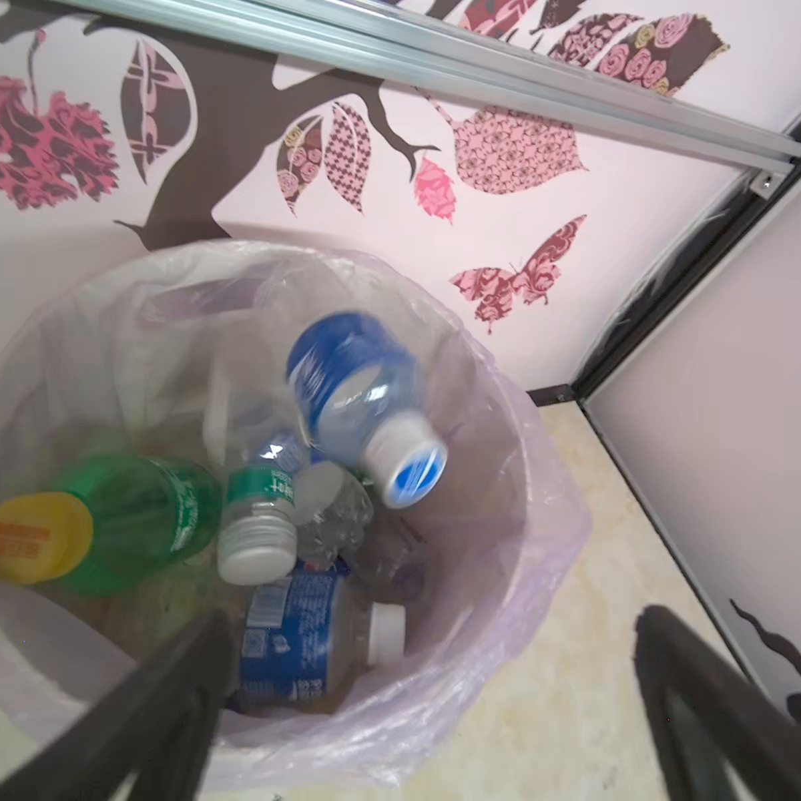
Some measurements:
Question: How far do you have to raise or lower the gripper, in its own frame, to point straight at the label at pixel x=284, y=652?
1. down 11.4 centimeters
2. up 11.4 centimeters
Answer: 1.

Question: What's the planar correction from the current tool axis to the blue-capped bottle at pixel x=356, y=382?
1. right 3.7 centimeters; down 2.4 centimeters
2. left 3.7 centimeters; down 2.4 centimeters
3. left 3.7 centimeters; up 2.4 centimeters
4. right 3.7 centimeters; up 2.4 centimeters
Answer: 2.

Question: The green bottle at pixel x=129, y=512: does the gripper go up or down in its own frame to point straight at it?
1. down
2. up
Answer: 1.

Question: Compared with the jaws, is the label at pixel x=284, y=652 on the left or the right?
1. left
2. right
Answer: 1.

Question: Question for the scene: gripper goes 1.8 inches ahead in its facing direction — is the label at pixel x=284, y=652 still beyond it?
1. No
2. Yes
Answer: 2.

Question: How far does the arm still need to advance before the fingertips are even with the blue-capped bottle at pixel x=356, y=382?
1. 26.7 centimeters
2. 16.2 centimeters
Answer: 2.

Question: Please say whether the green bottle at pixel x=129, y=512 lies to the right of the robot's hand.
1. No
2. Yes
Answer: 1.

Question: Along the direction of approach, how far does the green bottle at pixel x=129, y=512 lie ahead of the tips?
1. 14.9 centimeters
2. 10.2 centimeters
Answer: 2.

